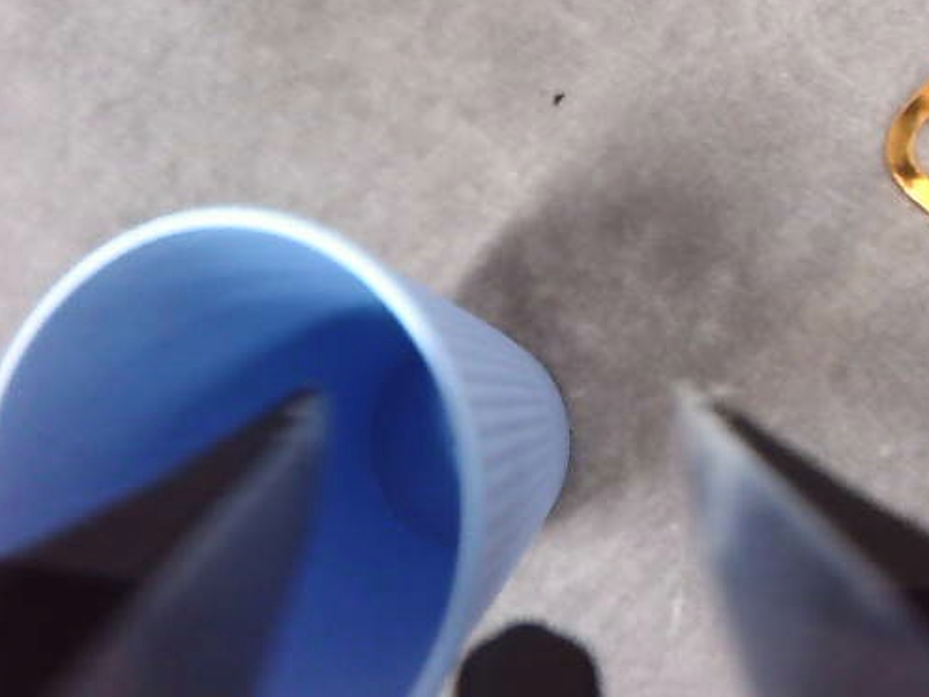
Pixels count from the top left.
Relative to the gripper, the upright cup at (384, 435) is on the left.
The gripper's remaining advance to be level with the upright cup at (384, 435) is 0.074 meters.
